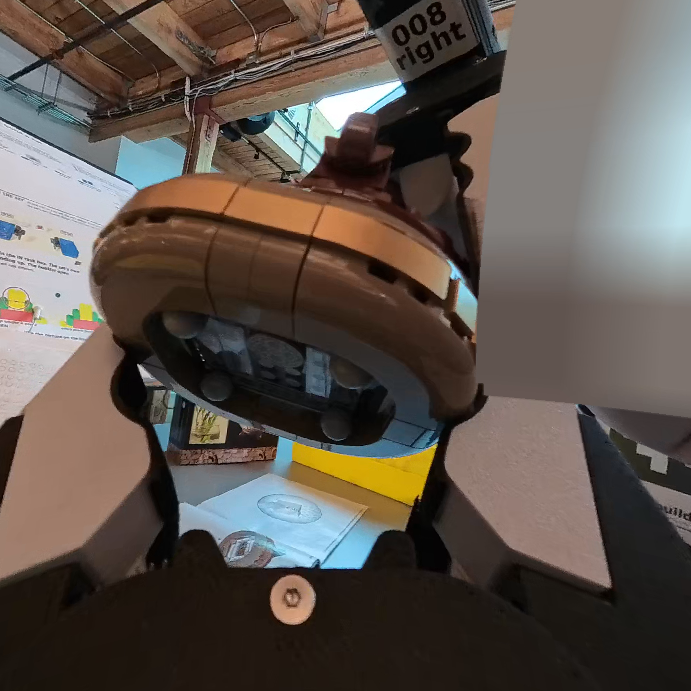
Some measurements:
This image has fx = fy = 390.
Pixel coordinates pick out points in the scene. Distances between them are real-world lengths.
Going straight from the spot at pixel <213, 30> to the spot at pixel <404, 238> covers 4.21 metres.
Seen from the camera, the spot at pixel <473, 467> lies at a depth of 0.08 metres.
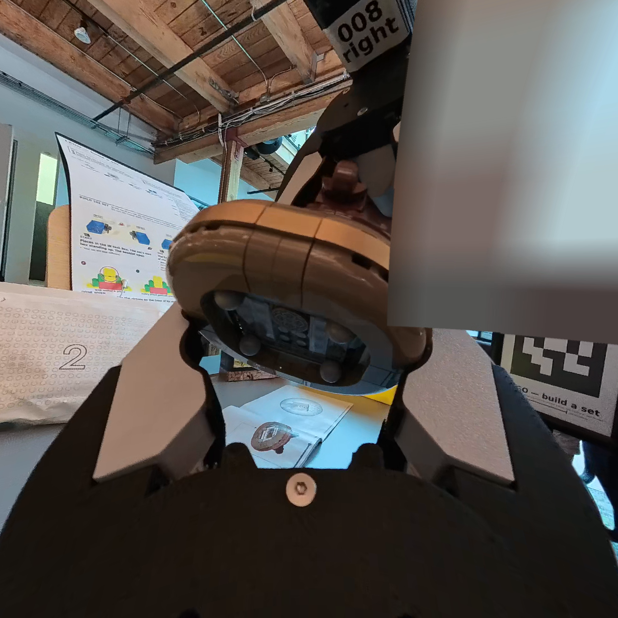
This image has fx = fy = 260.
Going straight from the spot at pixel <346, 151> to the spot at pixel <312, 28> covers 3.40 metres.
Seen from the camera, the spot at pixel <325, 240> lies at a depth of 0.06 metres.
